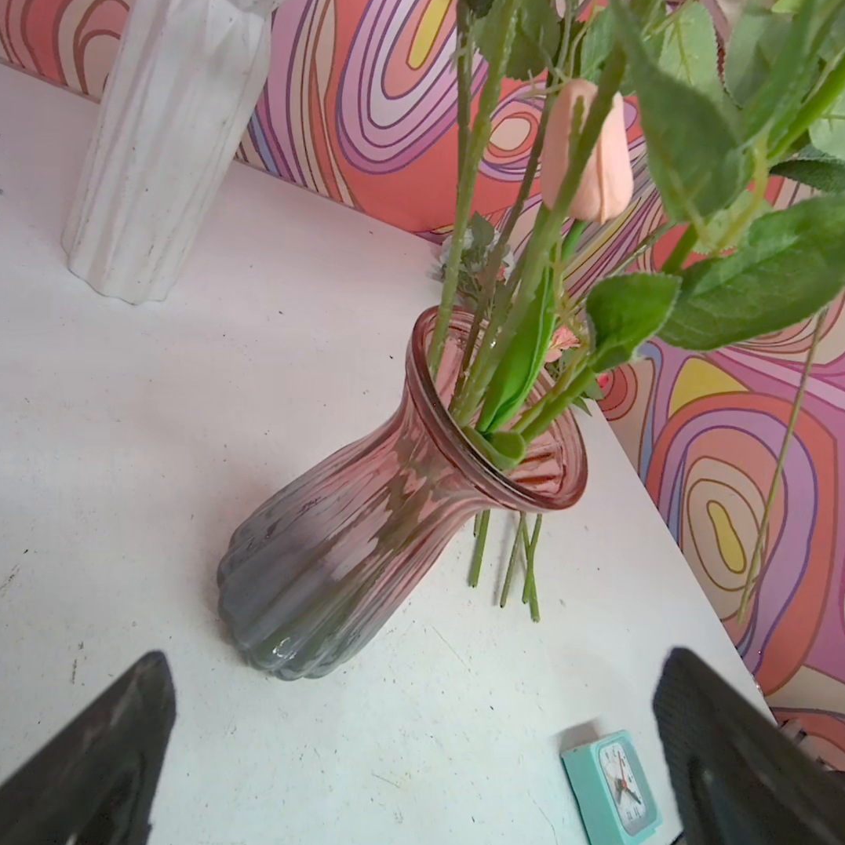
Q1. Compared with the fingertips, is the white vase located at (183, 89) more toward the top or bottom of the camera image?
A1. top

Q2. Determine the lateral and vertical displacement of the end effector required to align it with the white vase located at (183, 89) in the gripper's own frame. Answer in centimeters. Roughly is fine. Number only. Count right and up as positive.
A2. -13, 9

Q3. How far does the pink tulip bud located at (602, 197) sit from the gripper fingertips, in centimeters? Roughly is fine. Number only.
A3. 16

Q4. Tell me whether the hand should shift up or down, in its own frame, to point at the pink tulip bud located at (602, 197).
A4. up

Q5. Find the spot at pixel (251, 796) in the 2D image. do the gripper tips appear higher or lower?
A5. higher

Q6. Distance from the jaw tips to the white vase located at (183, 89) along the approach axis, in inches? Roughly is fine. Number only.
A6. 11

